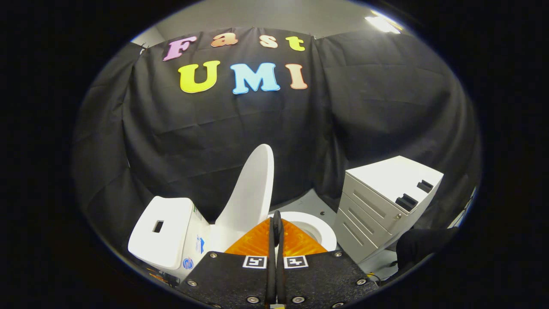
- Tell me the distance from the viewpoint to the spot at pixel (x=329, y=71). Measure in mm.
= 1011
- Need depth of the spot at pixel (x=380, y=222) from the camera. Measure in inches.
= 14.6
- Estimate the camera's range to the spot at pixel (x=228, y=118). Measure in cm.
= 89.0
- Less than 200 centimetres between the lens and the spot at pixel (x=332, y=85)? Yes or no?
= Yes
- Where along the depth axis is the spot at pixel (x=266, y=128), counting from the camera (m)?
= 1.020
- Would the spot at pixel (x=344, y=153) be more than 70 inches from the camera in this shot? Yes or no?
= No
